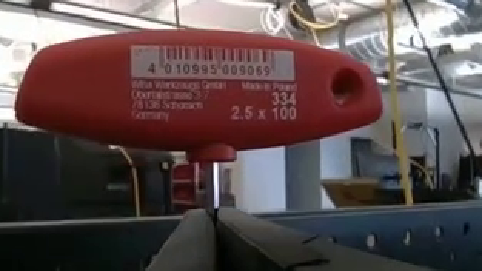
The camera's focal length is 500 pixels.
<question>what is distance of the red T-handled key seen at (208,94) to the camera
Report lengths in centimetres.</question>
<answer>10.6 cm</answer>
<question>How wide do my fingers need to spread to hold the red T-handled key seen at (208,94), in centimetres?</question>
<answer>2.8 cm</answer>
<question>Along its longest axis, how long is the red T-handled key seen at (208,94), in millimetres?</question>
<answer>80 mm</answer>
